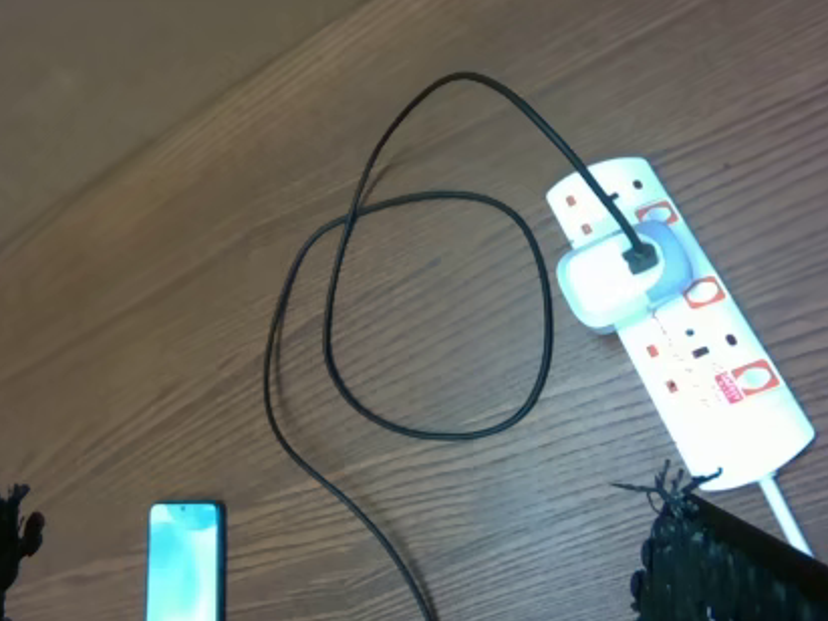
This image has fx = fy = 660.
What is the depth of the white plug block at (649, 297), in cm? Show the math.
Physical size: about 20.7 cm
Endpoints: (572, 173), (761, 476)
Size in the image = sqrt((761 - 572)^2 + (476 - 173)^2) = 357 px
Distance = focal length * physical size / size in the image = 660 * 20.7 / 357 = 38.3 cm
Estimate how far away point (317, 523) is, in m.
0.49
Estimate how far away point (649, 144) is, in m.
0.44
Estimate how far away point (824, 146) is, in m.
0.39
